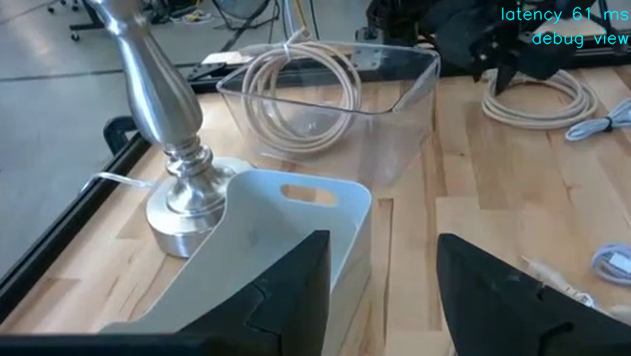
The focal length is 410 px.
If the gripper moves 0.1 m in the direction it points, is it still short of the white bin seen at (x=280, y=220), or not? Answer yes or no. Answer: Yes
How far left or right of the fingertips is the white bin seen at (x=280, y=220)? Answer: 0.075 m left
